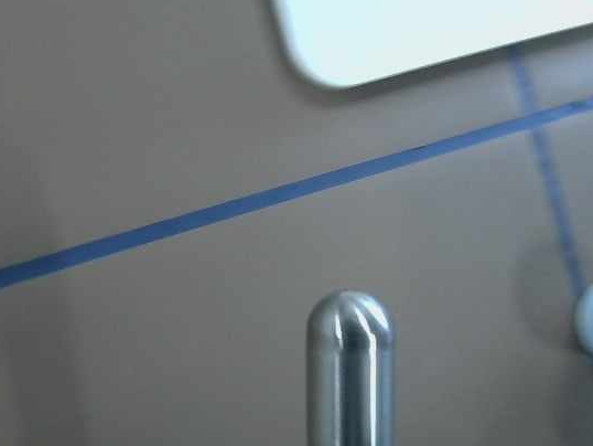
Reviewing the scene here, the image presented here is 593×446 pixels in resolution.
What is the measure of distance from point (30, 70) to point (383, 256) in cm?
22.8

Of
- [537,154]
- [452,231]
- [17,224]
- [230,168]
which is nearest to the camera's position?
[17,224]

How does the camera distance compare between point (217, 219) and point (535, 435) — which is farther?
point (535, 435)

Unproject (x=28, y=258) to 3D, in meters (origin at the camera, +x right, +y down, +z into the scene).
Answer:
(-0.139, 0.018, 0.270)

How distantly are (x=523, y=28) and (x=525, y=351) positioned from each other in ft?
0.76

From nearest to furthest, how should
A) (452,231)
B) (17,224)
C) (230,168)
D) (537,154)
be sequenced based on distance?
(17,224)
(230,168)
(452,231)
(537,154)

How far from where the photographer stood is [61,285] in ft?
0.90

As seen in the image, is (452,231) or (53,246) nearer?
(53,246)

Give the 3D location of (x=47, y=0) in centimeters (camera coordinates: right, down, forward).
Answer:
(-13.6, -12.1, 28.1)

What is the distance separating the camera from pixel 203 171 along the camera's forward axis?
298 millimetres

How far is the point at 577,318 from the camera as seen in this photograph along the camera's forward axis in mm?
363

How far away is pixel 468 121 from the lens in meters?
0.35

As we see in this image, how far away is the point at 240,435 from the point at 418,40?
0.27m

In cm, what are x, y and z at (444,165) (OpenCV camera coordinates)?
(10.0, -3.9, 34.2)

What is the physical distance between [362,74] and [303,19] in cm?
5.0

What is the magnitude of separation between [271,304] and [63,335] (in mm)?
112

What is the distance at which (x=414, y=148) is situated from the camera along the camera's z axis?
13.28 inches

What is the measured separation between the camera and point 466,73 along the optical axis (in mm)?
353

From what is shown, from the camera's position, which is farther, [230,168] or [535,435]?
[535,435]

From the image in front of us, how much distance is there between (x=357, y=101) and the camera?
1.076ft

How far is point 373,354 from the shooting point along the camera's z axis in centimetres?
14.5

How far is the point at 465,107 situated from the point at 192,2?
0.19 meters

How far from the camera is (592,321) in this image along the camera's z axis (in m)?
0.35
